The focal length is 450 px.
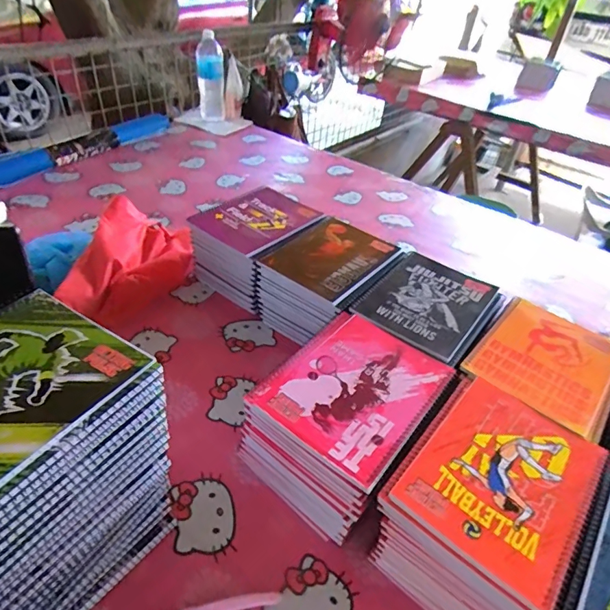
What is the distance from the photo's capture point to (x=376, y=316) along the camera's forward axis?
608 mm

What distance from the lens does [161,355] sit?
0.668m

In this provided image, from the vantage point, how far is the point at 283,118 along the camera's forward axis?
67.75 inches

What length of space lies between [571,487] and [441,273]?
13.73 inches

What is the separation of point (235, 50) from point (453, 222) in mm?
1023

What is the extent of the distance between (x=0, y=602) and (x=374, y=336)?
0.436m

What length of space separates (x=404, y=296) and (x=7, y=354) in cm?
48.0

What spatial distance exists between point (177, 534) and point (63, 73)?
46.80 inches

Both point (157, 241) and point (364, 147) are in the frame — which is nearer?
point (157, 241)

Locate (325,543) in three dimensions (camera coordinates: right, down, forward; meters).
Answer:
(0.022, 0.261, 0.488)

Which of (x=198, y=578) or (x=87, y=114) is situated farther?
(x=87, y=114)

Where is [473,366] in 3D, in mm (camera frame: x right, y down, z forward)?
(208, 76, 551)

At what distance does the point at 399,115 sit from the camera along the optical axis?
255.7 cm

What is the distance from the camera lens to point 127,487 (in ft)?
1.324

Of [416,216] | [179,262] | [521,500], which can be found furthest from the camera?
[416,216]

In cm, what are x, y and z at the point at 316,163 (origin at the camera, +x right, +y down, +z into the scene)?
(3.4, -40.5, 127.9)

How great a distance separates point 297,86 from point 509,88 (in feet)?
3.949

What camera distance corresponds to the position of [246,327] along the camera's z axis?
2.411 ft

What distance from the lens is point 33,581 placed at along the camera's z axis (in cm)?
34.8

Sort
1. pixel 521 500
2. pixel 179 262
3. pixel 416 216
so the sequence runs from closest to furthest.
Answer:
pixel 521 500 < pixel 179 262 < pixel 416 216

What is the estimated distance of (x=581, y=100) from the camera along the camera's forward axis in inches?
91.15

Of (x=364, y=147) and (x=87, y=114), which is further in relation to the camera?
(x=364, y=147)

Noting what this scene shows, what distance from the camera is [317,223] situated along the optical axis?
0.776m
